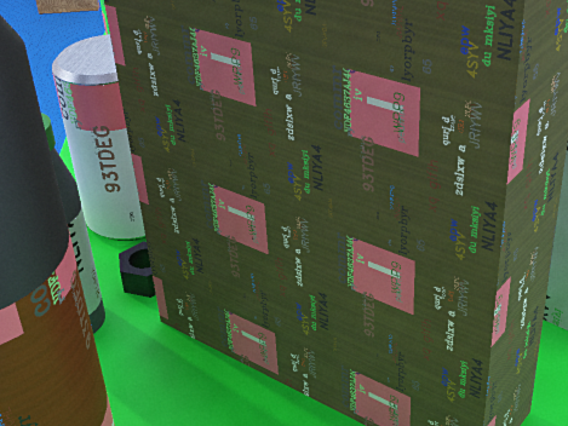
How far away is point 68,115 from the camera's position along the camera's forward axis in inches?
22.83

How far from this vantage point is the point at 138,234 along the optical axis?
24.40 inches

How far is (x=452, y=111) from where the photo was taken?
0.351 m

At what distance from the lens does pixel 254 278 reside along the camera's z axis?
47.7cm

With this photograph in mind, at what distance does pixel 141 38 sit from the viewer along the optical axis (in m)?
0.440

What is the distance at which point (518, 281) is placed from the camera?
1.311 ft

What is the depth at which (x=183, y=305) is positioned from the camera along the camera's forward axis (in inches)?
20.90

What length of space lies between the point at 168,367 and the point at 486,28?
0.281 metres

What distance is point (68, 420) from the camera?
375 millimetres

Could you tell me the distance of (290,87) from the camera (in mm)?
396

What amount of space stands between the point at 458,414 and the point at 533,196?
0.369ft

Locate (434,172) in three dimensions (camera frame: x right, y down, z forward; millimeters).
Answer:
(58, -16, 371)

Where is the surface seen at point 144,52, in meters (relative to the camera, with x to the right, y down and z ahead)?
(-0.065, -0.075, 0.443)

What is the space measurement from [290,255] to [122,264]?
163 millimetres

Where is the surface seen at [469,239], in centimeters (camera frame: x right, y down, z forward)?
(7.3, 1.0, 37.6)
